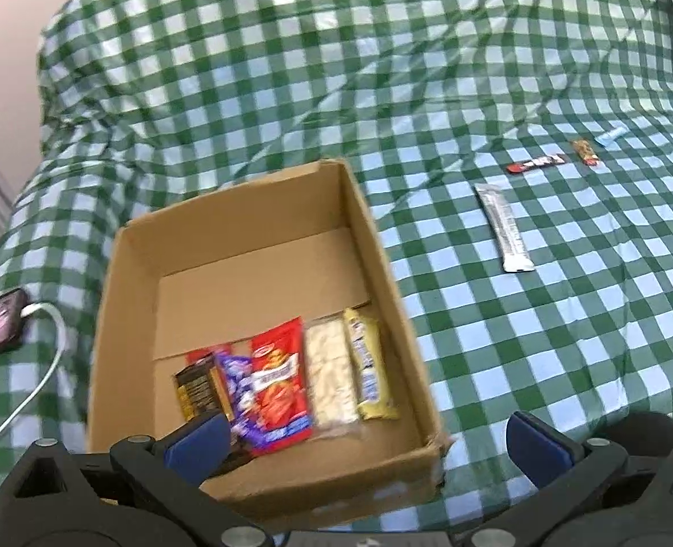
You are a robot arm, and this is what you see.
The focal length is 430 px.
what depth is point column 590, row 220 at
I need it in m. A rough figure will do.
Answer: About 0.50 m from the camera.
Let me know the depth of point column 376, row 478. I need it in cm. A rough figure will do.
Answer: Close to 26 cm.
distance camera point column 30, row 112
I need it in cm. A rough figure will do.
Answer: Its depth is about 76 cm.
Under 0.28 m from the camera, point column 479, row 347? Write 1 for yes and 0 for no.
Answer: 0
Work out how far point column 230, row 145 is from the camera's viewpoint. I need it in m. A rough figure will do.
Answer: Roughly 0.69 m from the viewpoint.
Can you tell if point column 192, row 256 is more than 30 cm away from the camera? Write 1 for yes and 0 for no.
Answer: 1
